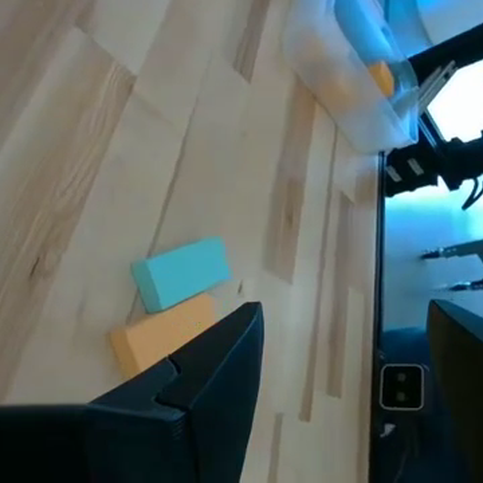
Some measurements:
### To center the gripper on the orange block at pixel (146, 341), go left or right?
left

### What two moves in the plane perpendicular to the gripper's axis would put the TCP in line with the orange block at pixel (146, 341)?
left: 93 mm and down: 69 mm

